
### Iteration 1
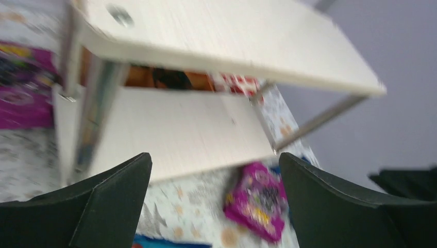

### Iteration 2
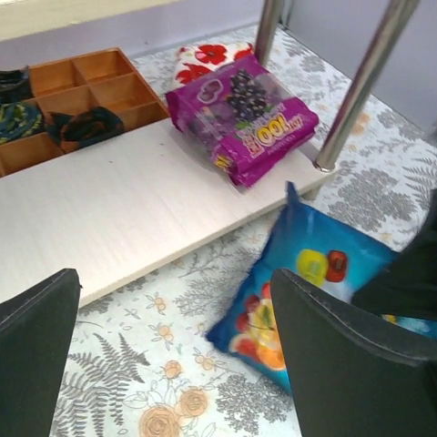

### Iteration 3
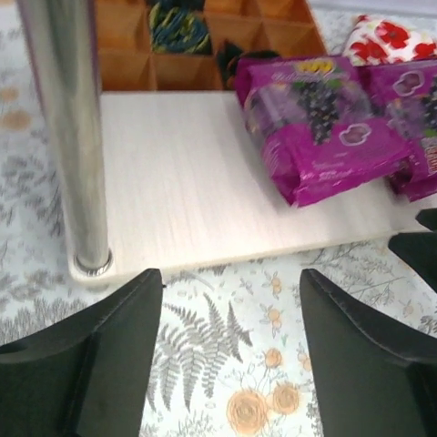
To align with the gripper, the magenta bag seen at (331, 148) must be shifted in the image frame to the left.
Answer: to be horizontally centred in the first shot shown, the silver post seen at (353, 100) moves left.
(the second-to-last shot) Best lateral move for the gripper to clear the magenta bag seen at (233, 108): left.
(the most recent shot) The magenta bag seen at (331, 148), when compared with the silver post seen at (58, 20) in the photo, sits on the right.
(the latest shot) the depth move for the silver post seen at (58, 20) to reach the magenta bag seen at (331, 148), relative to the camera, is farther
